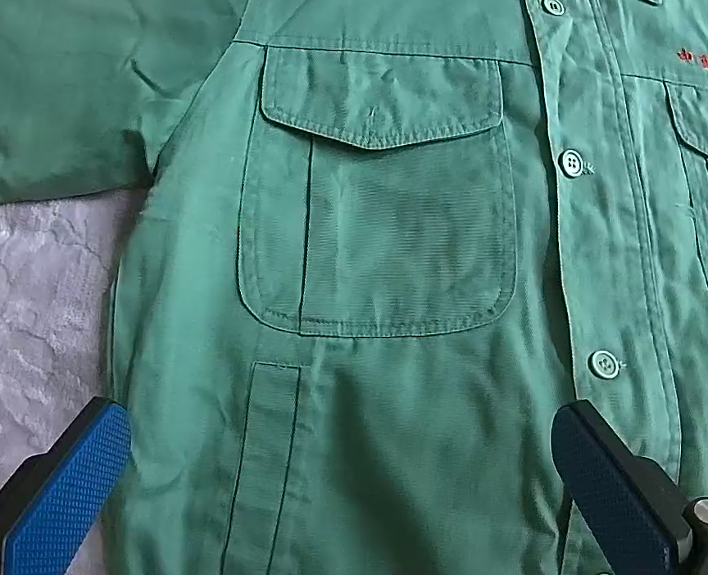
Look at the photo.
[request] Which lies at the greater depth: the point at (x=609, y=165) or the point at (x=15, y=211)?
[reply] point at (x=15, y=211)
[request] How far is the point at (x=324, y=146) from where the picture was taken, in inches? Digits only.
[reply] 9
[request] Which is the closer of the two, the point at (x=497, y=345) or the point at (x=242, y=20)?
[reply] point at (x=497, y=345)
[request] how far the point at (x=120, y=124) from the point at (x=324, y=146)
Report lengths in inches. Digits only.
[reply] 5
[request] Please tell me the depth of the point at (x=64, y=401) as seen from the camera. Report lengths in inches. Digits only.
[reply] 10
